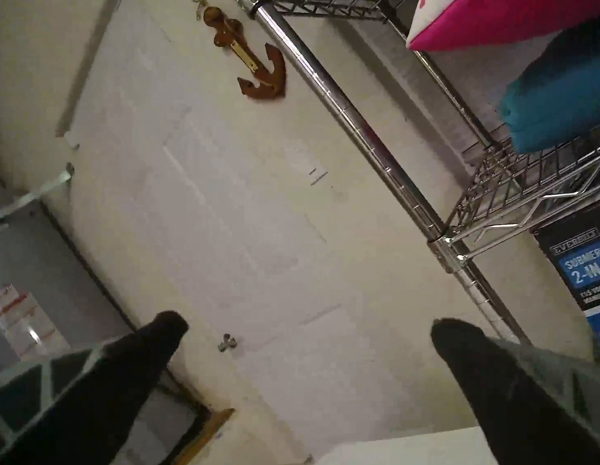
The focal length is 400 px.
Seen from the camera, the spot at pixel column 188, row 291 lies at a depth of 5.4 feet.
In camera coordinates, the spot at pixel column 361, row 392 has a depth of 4.4 feet.
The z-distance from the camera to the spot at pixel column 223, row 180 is 4.2 feet.
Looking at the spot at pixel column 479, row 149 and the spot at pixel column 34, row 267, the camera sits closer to the spot at pixel column 479, row 149.
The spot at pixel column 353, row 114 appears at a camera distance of 1.4 feet.
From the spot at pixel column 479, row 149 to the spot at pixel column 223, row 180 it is 2.6 feet.
